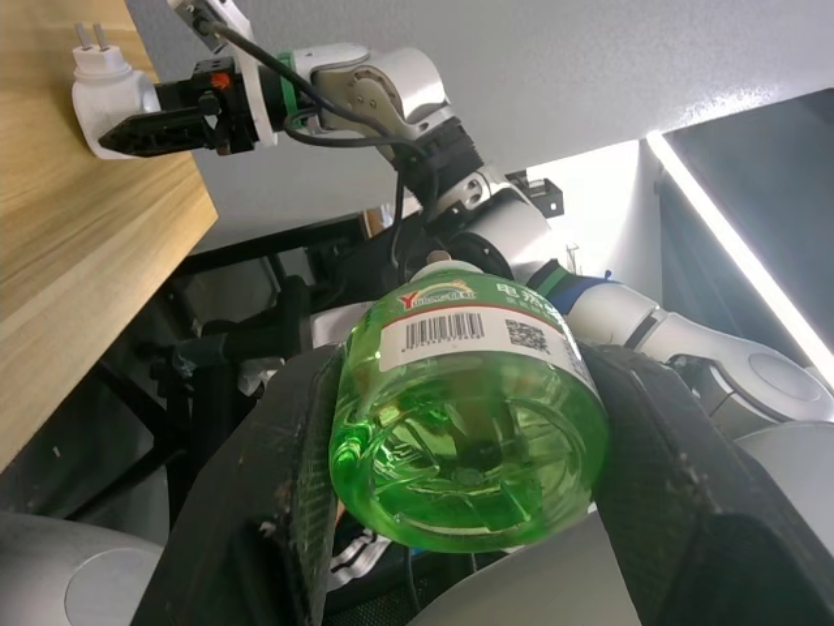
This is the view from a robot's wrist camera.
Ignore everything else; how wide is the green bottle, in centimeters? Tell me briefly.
It's about 4.0 cm across.
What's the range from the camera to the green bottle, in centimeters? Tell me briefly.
Approximately 7.5 cm.
